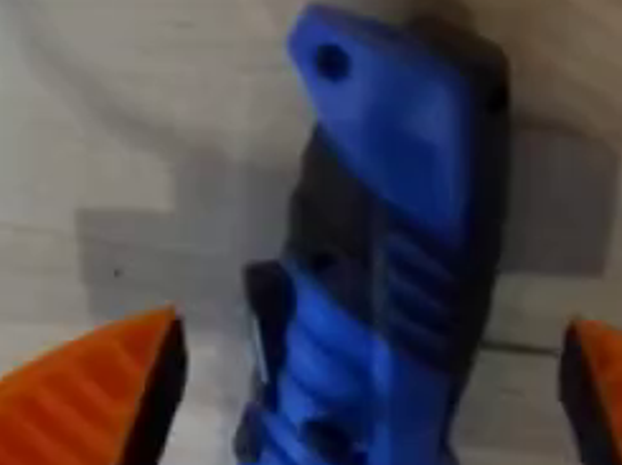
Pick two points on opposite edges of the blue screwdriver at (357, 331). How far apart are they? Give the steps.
True span ≈ 5.2 cm
Edge pixels: (250, 312), (475, 353)
Span in pixels = √((475 − 250)² + (353 − 312)²) = 229 px
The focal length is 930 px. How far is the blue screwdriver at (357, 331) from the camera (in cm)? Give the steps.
Distance = focal length × true span ÷ span in pixels = 930 × 5.2 ÷ 229 = 21.1 cm
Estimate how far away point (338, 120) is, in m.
0.182
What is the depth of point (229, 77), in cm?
21.0
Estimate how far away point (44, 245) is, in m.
0.231
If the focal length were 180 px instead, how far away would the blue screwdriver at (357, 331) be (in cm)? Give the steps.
Distance = focal length × true span ÷ span in pixels = 180 × 5.2 ÷ 229 = 4.1 cm
